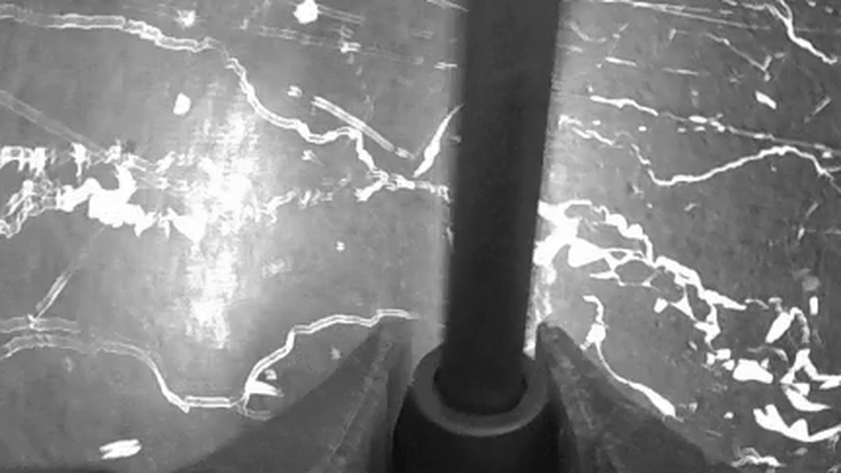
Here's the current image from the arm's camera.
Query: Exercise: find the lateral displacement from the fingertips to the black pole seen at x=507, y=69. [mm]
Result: Right by 5 mm.
